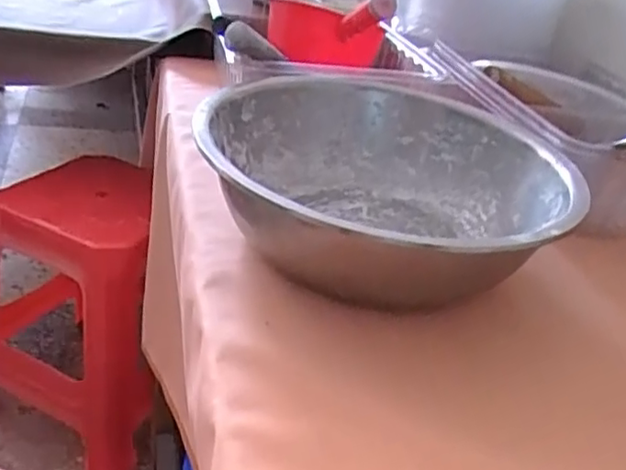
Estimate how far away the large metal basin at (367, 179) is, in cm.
60.1
